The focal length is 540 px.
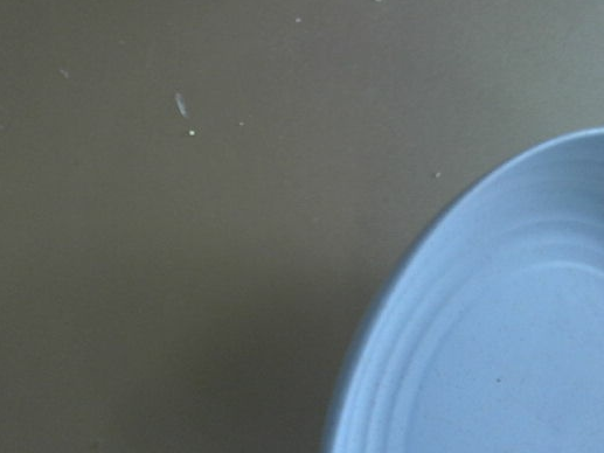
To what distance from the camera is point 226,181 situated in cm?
22.3

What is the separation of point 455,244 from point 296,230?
80 mm

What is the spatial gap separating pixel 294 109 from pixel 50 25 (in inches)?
3.92

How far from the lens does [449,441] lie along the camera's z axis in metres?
0.18

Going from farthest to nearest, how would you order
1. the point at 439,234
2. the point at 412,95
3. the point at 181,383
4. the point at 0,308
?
the point at 412,95, the point at 181,383, the point at 0,308, the point at 439,234

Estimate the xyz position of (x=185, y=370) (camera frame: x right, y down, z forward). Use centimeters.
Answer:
(-4.8, 5.9, 22.1)

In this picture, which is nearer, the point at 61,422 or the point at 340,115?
the point at 61,422

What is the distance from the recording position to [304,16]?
0.23 m

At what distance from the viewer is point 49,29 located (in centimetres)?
20.0

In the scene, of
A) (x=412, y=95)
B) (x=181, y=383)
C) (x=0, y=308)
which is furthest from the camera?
(x=412, y=95)

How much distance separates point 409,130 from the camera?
24.8 cm

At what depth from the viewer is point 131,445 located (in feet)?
0.71

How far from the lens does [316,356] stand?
0.783 feet

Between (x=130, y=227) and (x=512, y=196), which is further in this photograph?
(x=130, y=227)

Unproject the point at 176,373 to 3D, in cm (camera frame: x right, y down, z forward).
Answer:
(-5.1, 6.0, 22.0)

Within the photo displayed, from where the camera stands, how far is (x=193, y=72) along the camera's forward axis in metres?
0.22

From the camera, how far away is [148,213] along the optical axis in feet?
0.70

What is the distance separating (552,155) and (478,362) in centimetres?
7.1

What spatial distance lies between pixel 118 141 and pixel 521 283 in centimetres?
15.7

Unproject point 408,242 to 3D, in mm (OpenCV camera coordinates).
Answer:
(48, 7, 250)

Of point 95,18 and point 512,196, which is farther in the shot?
point 95,18

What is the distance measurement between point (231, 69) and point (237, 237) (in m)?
0.07

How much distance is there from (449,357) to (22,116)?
175mm
